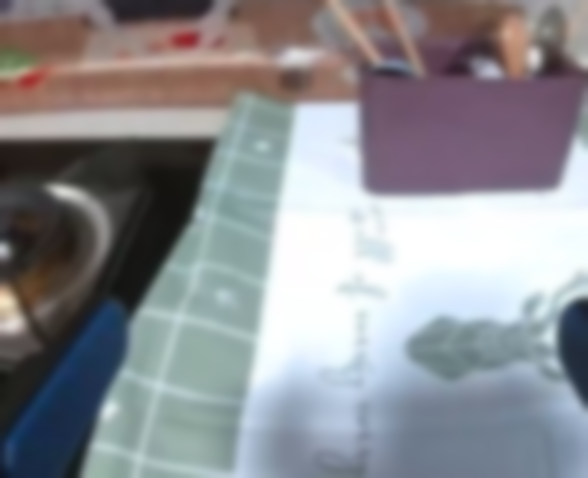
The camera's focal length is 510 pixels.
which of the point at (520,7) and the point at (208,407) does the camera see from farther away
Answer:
the point at (520,7)
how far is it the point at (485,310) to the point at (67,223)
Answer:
about 12.1in
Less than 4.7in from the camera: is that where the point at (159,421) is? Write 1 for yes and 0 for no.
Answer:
0
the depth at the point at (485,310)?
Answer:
about 12.4in
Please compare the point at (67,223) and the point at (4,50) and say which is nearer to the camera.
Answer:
the point at (67,223)
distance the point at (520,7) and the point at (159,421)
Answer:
about 19.4in
